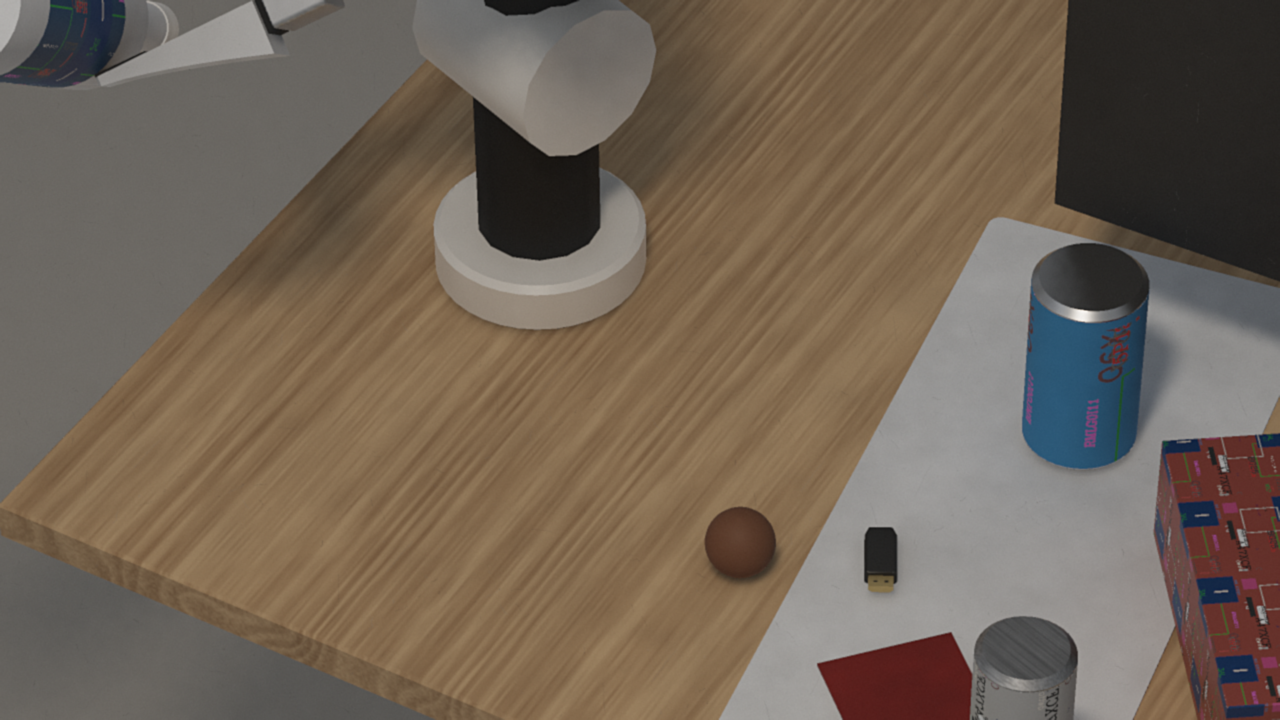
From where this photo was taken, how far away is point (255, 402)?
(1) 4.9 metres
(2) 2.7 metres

2

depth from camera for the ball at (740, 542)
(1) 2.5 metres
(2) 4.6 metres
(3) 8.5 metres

1

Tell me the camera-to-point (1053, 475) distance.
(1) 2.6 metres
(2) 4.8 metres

1

